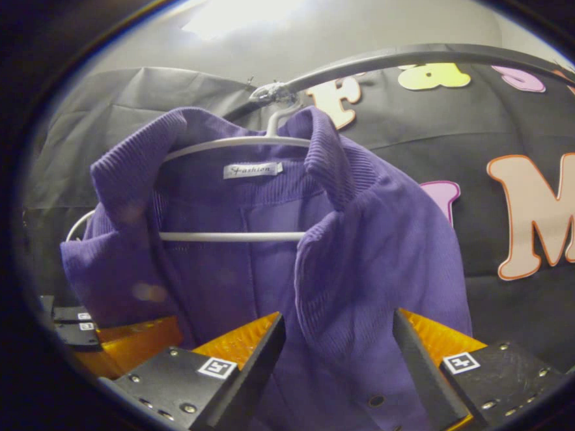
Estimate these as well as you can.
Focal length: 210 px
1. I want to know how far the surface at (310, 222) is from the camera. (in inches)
6.5 in
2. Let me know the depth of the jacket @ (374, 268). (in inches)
5.7 in
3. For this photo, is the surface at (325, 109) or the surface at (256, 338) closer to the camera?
The surface at (256, 338)
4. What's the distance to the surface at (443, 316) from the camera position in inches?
4.5 in
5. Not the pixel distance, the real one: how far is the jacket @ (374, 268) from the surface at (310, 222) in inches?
2.6 in
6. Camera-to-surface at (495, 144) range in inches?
10.1 in
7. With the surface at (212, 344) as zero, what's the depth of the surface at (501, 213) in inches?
6.1 in
